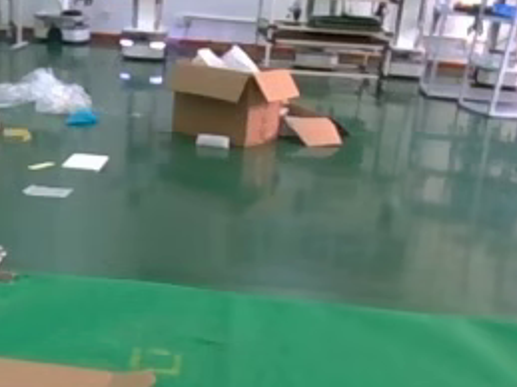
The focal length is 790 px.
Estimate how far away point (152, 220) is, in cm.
289.4
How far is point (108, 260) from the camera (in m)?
2.540
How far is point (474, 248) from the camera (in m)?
2.868
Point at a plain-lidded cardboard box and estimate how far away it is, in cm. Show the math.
Position in the image: (226, 102)
Edge pixels: (174, 101), (279, 110)
Apparent span = √((279 − 174)² + (110 − 101)²) = 105 px
Actual span ≈ 53.0 cm
Distance from the camera = focal length × actual span ÷ apparent span = 790 × 53.0 ÷ 105 = 398.8 cm
